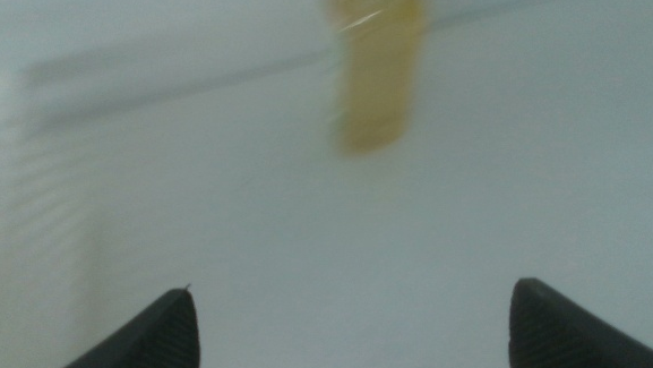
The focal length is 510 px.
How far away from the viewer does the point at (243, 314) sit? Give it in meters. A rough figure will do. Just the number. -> 0.36
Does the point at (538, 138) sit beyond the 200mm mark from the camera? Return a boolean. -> true
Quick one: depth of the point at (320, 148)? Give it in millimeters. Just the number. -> 433
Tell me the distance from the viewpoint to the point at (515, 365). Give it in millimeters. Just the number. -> 113
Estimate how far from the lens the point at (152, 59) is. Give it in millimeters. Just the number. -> 451
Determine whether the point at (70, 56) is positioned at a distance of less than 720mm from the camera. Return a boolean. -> true
